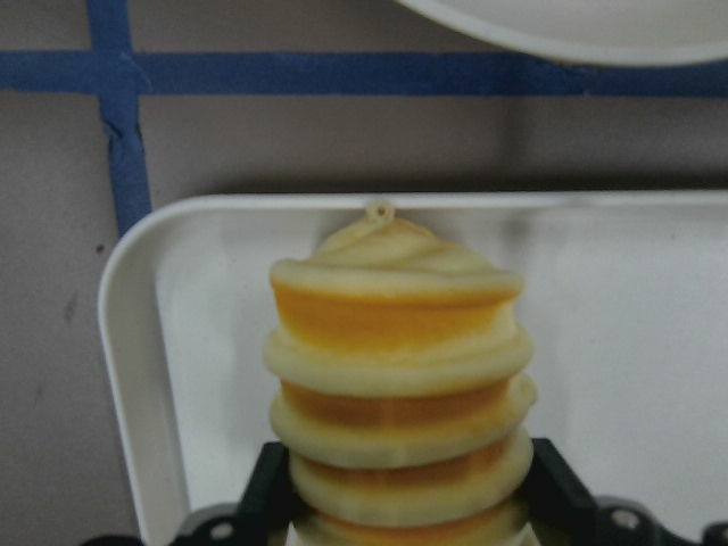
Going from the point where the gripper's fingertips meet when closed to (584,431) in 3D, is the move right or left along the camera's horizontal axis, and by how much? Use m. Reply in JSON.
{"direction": "right", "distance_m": 0.053}

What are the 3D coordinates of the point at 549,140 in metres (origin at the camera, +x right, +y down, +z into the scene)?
(0.045, -0.032, 0.132)

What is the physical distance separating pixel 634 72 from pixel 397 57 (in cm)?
5.7

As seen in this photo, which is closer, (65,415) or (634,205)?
(634,205)

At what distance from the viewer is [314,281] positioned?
0.110m

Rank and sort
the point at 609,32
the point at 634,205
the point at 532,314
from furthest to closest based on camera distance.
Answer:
the point at 532,314, the point at 634,205, the point at 609,32

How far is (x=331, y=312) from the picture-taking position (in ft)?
0.357

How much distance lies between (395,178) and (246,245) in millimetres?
44

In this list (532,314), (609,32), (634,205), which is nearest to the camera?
(609,32)

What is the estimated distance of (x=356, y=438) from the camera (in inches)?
4.31

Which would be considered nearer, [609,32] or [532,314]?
[609,32]

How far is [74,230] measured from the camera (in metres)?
0.145

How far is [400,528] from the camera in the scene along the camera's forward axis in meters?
0.112

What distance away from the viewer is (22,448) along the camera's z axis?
0.170m

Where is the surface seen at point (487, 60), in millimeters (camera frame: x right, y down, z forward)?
(28, -50, 127)

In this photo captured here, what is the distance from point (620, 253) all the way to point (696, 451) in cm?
7.0

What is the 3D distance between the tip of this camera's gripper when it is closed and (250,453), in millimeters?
48

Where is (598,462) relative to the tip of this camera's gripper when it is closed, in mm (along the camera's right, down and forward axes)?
(59, -1, 0)

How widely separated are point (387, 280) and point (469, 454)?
0.042m

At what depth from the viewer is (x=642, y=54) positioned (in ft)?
0.321

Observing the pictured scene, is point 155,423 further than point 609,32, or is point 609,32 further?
point 155,423

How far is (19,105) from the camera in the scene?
0.135 metres

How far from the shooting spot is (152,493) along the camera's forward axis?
0.160 metres

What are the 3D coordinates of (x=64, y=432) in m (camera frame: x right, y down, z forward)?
(-0.098, 0.052, 0.167)

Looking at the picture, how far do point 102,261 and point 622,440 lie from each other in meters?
0.160

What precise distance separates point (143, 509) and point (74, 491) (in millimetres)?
35
